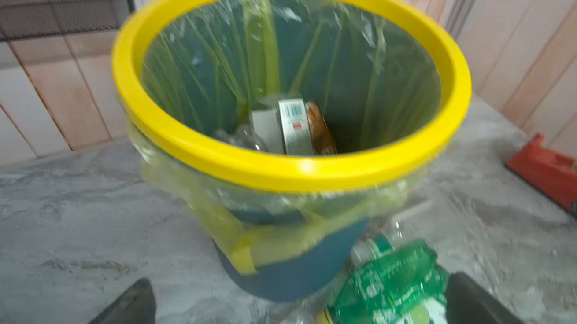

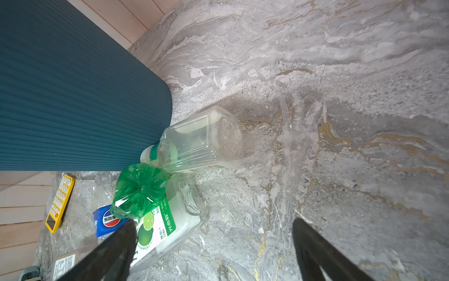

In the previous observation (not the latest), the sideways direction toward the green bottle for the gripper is right.
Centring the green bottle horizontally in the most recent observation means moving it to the right.
